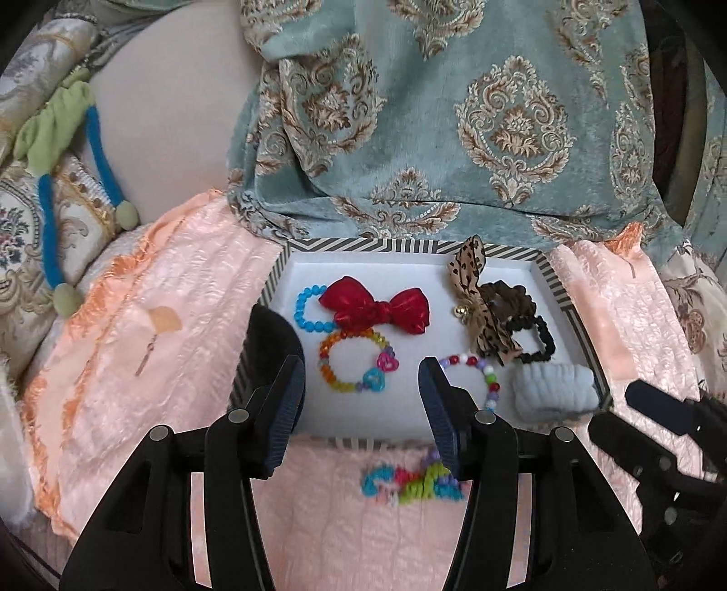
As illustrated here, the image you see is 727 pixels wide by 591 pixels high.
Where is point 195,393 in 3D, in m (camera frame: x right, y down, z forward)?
(-0.141, 0.082, 0.201)

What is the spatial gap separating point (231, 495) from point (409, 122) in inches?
17.65

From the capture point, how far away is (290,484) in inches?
6.80

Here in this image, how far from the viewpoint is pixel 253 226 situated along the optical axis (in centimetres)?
39.0

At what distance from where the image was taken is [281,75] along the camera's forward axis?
0.292 meters

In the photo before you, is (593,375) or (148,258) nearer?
(593,375)

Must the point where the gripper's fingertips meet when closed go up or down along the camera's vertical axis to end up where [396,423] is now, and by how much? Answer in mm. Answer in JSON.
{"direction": "down", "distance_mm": 65}

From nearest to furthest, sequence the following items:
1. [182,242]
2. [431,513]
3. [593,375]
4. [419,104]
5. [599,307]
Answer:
1. [431,513]
2. [593,375]
3. [599,307]
4. [419,104]
5. [182,242]

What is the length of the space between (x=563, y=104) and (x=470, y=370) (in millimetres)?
449

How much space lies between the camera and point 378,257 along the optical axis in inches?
13.30

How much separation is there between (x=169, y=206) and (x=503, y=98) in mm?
705

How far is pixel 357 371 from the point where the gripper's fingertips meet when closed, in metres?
0.115

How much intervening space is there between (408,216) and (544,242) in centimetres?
21.4

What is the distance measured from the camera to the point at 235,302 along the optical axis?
0.281 meters

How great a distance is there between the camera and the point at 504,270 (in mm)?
331

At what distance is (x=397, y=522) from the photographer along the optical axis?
152 mm

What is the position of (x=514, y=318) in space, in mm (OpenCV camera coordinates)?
(163, 21, 264)

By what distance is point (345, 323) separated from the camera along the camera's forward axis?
10.31 inches

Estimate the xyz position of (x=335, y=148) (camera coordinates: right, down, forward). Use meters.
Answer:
(-0.038, -0.235, 0.396)

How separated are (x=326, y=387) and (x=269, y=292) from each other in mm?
114

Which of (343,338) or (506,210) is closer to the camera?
(343,338)

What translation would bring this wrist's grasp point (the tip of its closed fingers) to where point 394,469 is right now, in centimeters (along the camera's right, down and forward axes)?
(2.6, 9.3, 5.0)

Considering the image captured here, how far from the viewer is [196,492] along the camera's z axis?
0.155 meters

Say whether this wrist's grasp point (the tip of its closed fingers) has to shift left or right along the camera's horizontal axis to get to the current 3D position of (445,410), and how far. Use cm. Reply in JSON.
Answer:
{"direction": "right", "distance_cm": 2.8}

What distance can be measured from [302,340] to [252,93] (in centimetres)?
38.7

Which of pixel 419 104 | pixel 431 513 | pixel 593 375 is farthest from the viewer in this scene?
pixel 419 104

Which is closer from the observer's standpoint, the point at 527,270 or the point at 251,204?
the point at 527,270
